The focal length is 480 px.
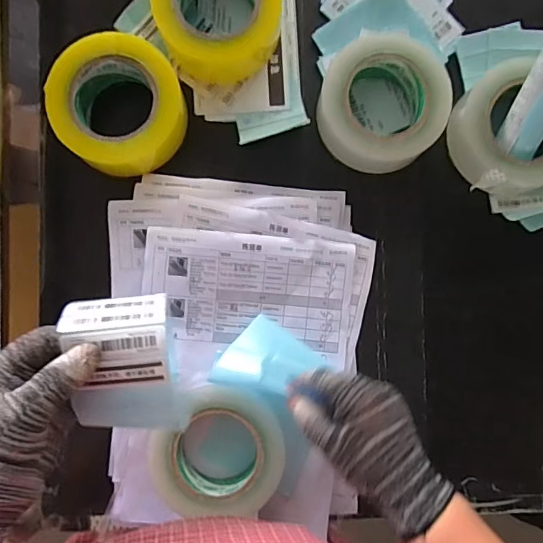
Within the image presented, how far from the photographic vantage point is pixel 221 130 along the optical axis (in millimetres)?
506

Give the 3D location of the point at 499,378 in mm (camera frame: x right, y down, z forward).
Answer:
(244, 114, 503)

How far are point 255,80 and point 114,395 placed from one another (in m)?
0.356

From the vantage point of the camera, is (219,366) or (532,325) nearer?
(219,366)

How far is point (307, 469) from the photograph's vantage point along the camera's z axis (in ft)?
1.558

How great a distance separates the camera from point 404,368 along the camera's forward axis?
0.490 metres

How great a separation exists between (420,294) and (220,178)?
0.244 m

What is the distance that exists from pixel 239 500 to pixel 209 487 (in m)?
0.034

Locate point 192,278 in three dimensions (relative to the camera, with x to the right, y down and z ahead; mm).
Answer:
(-79, 8, 482)

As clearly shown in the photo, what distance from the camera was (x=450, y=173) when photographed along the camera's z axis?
19.73 inches

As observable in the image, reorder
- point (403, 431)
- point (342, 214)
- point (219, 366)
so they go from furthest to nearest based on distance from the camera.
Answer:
point (342, 214), point (219, 366), point (403, 431)

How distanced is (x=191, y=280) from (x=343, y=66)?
0.829ft

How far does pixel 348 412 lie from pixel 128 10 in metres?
0.459

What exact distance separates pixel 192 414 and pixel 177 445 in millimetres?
34

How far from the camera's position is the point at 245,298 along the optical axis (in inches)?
19.11

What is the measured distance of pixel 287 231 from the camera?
486 millimetres

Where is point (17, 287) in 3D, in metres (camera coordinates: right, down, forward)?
(-0.261, 0.017, 0.494)

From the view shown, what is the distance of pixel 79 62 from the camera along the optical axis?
1.484 feet

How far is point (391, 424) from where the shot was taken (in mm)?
367

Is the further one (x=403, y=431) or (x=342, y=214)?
(x=342, y=214)

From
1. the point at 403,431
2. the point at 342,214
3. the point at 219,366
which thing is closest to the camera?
the point at 403,431

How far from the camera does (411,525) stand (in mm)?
347

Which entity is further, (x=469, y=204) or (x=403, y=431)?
(x=469, y=204)
